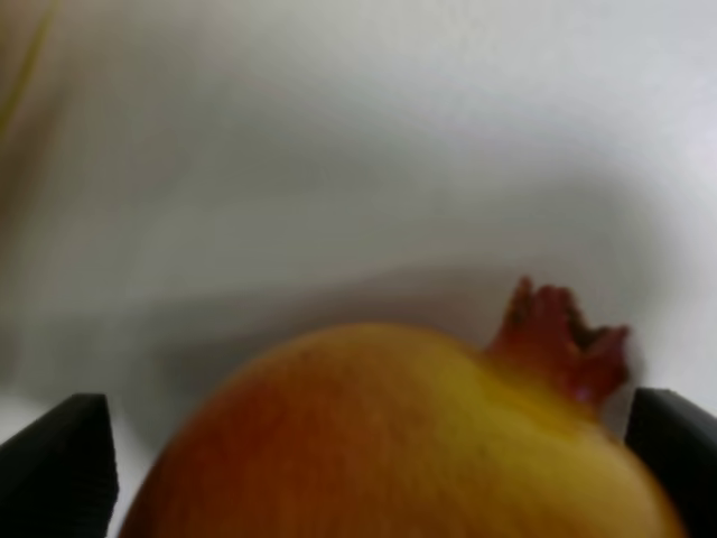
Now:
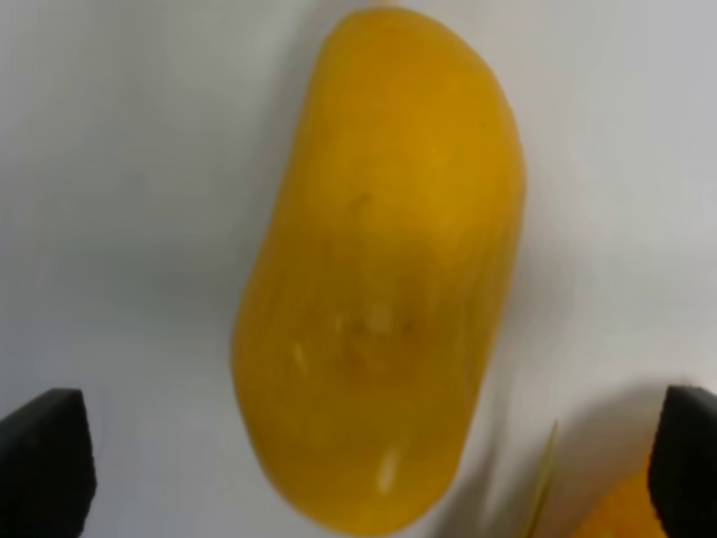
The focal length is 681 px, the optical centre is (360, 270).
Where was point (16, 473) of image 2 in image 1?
on the gripper
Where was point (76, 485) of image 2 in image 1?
on the gripper
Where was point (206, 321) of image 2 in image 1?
out of view
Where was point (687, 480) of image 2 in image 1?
on the gripper
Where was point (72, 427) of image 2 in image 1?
on the gripper
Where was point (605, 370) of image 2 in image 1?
out of view
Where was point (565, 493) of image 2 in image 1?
out of view
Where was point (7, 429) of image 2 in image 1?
on the gripper
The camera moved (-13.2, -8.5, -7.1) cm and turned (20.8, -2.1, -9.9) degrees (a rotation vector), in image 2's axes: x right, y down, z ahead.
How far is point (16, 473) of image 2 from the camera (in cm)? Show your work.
Match in image 1: it moves with the camera, so can't triangulate
Depth ~ 9.5 cm
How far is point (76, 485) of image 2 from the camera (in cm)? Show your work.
Match in image 1: it moves with the camera, so can't triangulate
Depth ~ 11.4 cm
